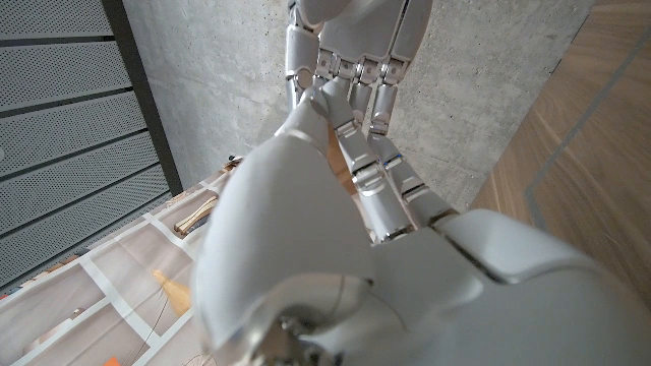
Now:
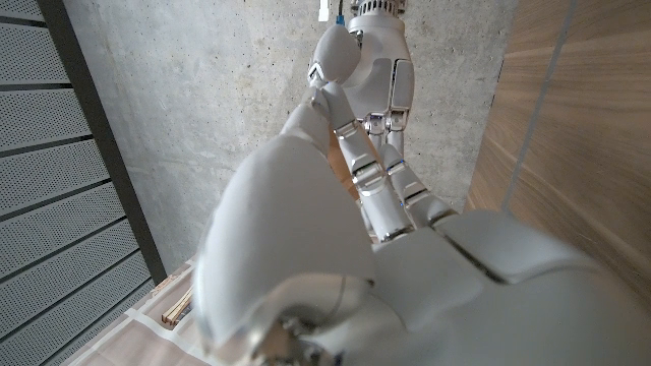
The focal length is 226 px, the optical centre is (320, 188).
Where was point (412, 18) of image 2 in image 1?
out of view
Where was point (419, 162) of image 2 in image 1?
[449, 126]
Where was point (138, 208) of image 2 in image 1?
[159, 123]
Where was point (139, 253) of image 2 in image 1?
[159, 166]
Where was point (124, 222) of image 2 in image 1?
[145, 134]
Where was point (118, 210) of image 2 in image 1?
[139, 122]
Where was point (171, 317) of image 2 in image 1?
[182, 228]
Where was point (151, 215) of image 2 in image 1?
[170, 131]
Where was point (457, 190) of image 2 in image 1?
[481, 164]
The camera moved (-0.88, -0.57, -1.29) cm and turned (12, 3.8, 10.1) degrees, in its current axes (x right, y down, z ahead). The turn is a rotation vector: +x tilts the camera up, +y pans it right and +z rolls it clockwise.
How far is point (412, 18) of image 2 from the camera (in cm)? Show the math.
In image 1: out of view, so can't triangulate
Estimated depth ≈ 57.9 cm
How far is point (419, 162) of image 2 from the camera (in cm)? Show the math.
In image 1: (449, 126)
Lens distortion: small
With the camera's turn undone = (449, 126) rotated by (-12, -3.8, -10.1) degrees = (417, 157)
Disparity in y = 157 - 162 = -5 px, too small to triangulate
Estimated depth ≈ 70.0 cm
